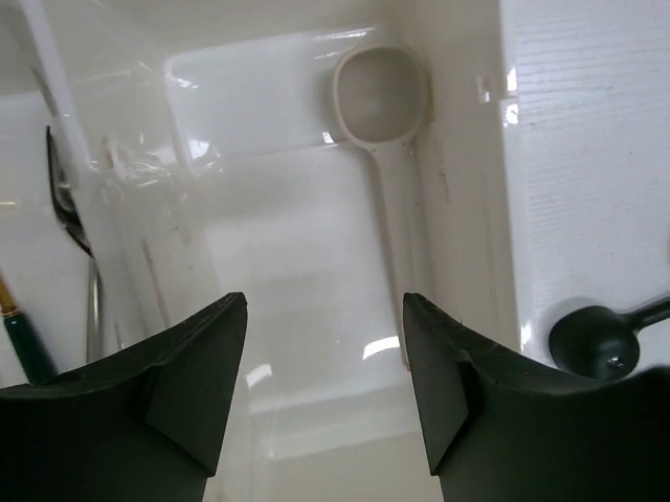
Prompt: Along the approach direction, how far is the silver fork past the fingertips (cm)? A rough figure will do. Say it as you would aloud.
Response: Seven centimetres

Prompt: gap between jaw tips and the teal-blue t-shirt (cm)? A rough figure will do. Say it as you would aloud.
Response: Not in view

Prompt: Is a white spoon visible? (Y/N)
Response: Y

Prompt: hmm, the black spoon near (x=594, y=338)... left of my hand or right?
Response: Right

